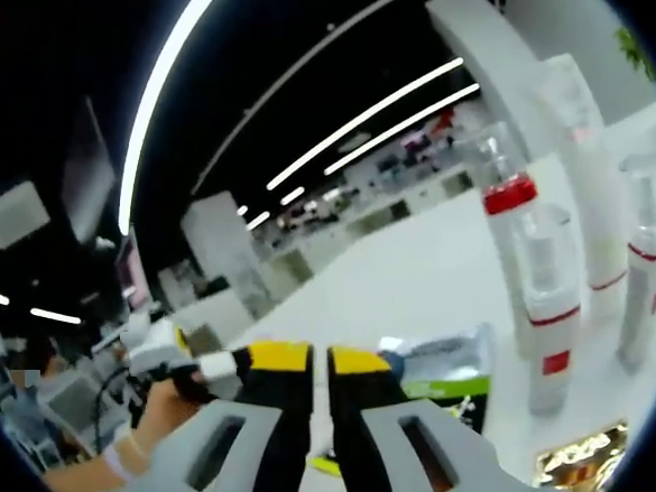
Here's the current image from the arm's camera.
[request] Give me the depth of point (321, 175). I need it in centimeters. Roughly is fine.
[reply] 489 cm
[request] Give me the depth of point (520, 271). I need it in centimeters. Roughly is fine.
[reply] 10 cm
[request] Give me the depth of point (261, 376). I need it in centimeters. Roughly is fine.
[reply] 7 cm
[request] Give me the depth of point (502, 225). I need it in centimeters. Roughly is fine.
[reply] 11 cm
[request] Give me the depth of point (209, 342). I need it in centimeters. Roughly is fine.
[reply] 165 cm
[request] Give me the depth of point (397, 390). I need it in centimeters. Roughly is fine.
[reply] 7 cm
